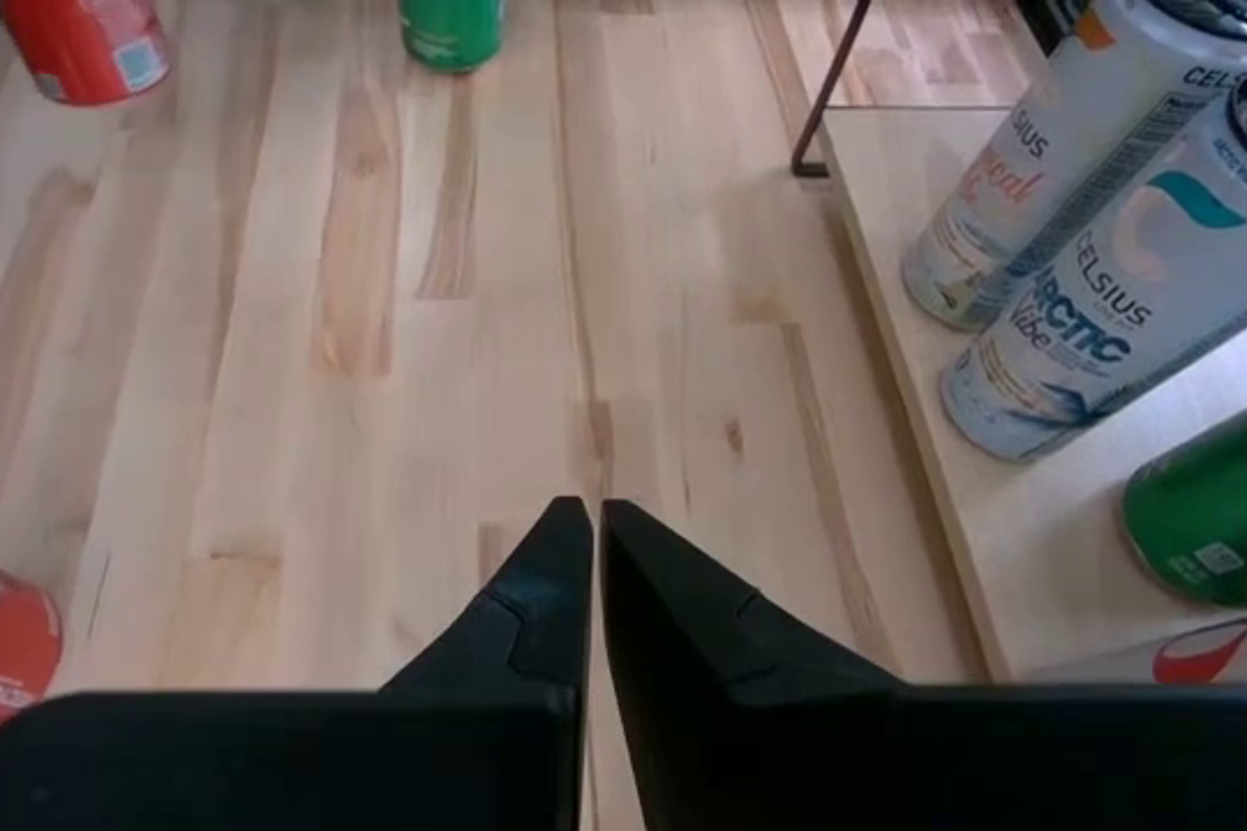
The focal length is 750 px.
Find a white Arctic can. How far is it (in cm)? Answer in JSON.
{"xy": [1160, 280], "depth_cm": 22.7}
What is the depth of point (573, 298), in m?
0.412
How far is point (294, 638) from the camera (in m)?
0.321
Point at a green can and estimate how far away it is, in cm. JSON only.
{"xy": [446, 42], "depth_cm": 46.7}
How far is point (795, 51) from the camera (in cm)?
52.1
